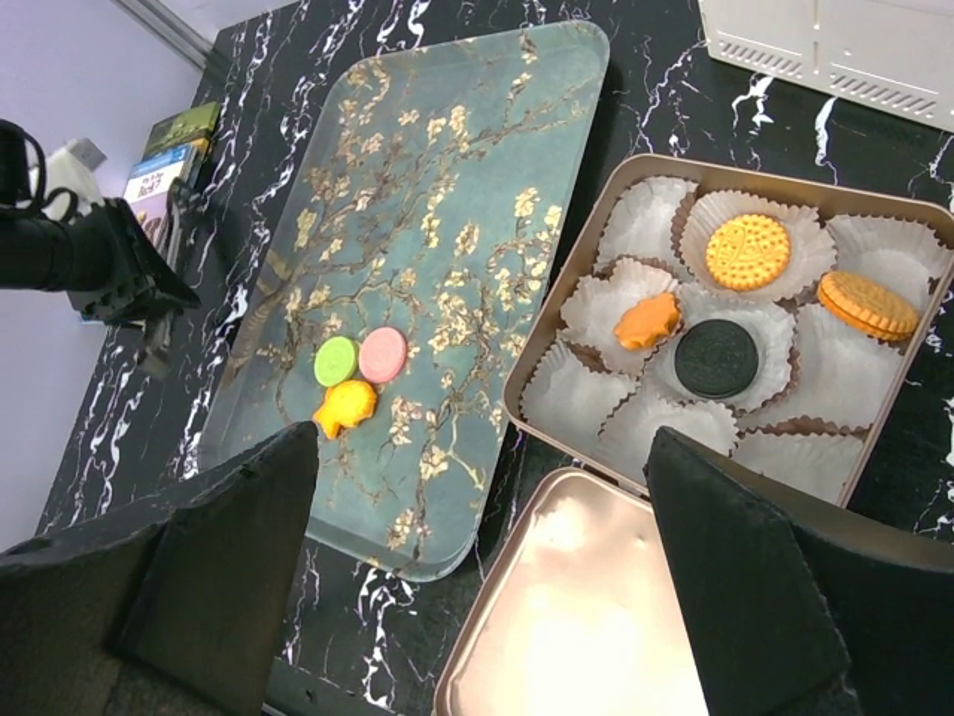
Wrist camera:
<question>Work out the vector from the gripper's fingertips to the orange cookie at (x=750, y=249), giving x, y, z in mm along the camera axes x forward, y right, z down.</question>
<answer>[197, 161, -88]</answer>
